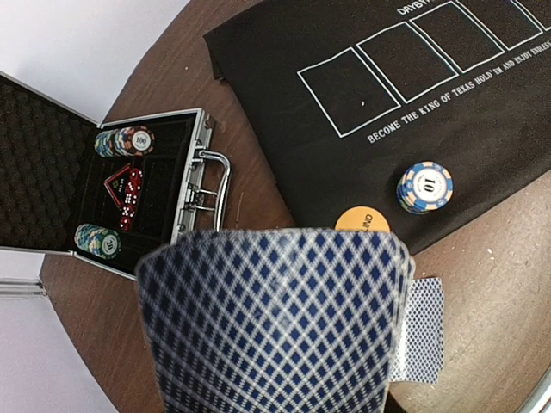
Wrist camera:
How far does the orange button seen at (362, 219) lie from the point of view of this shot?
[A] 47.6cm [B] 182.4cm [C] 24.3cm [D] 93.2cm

C

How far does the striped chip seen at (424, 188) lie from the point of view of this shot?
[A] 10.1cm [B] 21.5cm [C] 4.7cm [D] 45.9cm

B

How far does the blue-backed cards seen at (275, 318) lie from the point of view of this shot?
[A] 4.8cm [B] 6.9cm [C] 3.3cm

A

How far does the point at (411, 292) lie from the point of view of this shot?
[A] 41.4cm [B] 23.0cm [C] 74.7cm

B

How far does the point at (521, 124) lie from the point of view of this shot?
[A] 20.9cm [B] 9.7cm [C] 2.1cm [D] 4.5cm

A

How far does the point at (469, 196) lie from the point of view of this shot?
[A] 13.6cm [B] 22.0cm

B

